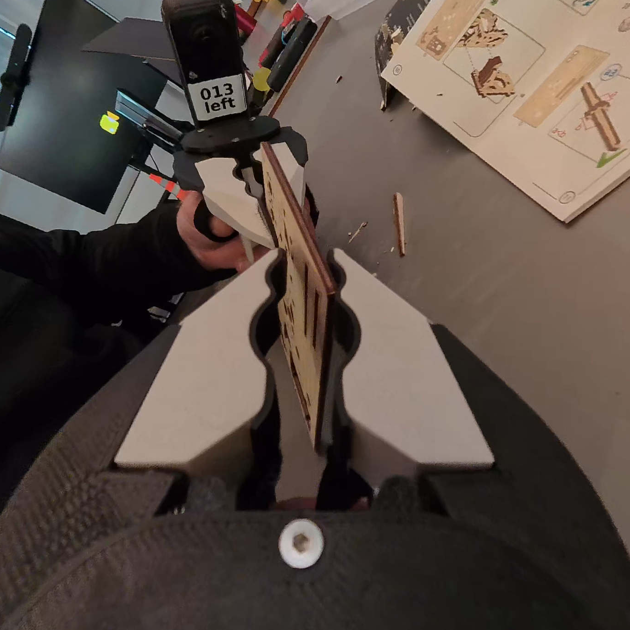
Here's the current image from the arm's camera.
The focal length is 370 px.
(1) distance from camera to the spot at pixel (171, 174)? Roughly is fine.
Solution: roughly 158 in
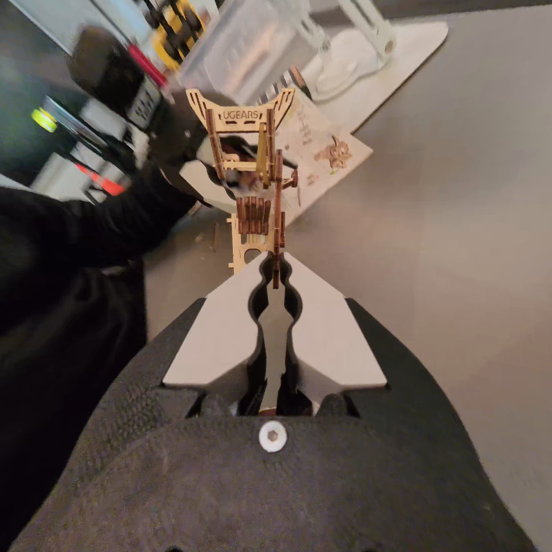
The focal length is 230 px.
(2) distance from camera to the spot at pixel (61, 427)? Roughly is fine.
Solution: roughly 11 in
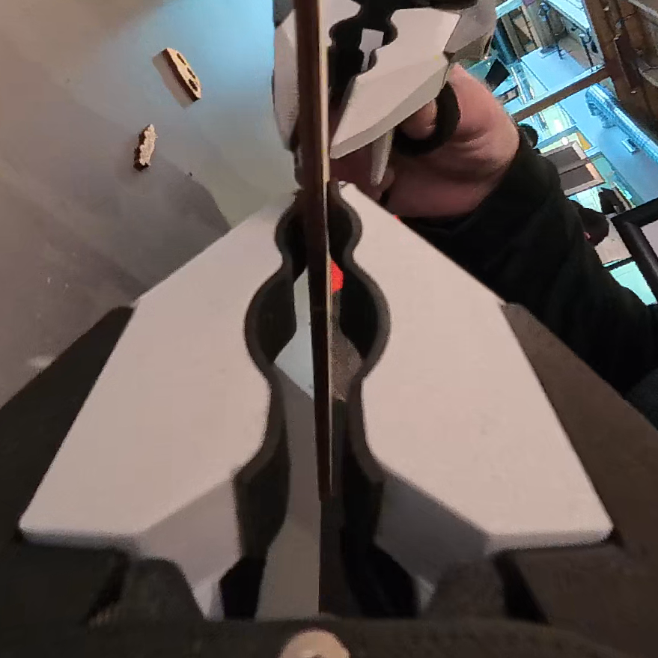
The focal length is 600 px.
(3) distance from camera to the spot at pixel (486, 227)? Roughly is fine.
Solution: roughly 14 in
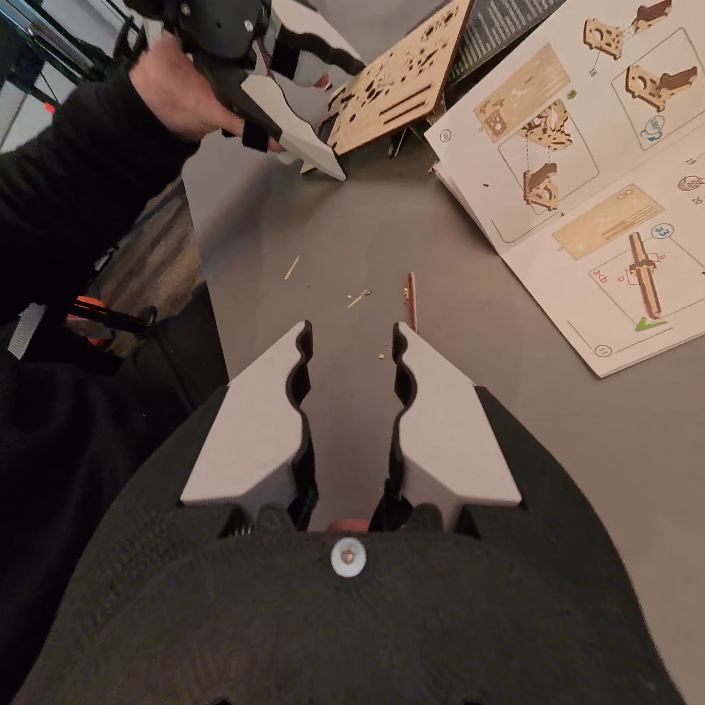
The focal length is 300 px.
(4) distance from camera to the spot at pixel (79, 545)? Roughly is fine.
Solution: roughly 8 in
